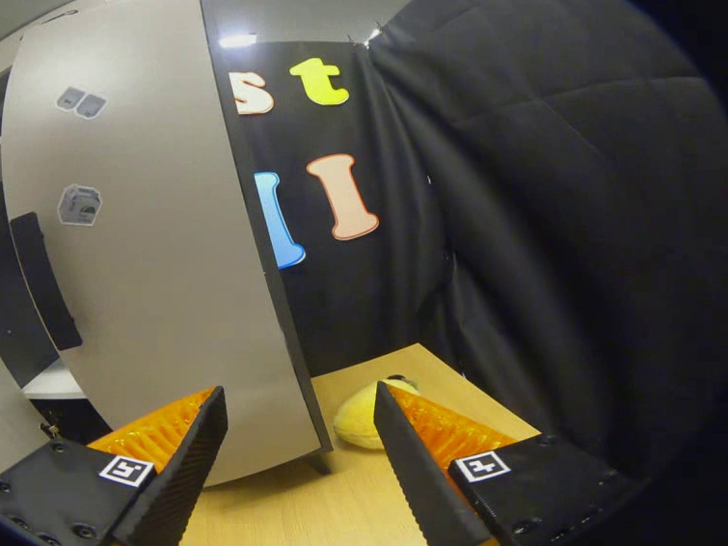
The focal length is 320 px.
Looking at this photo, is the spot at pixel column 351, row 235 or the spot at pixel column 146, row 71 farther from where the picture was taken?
spot at pixel column 351, row 235
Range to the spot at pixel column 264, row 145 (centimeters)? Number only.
82.0
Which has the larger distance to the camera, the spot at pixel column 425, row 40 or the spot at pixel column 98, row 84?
spot at pixel column 425, row 40
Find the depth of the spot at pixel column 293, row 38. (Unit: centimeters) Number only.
94.0
